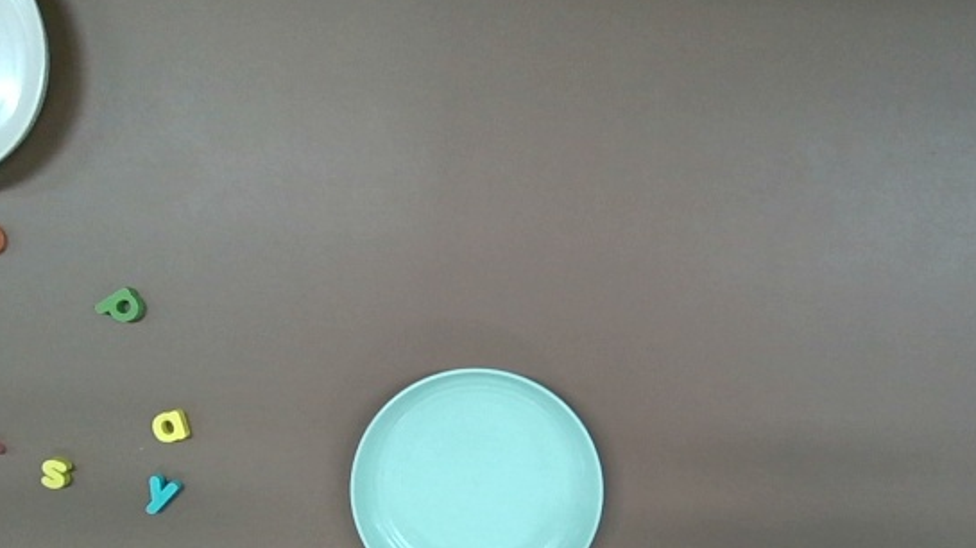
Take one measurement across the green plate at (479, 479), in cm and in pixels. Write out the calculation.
Physical size ≈ 19.9 cm
Edge pixels: (351, 489), (602, 489)
Apparent size = 602 - 351 = 251 px
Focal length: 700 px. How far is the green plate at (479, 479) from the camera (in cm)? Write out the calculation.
Depth = focal length × physical size / apparent size = 700 × 19.9 / 251 = 55.5 cm
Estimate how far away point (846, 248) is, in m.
0.533
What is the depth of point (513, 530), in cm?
56.9
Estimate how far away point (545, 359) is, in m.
0.550
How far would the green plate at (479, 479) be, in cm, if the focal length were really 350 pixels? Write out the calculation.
Depth = focal length × physical size / apparent size = 350 × 19.9 / 251 = 27.7 cm
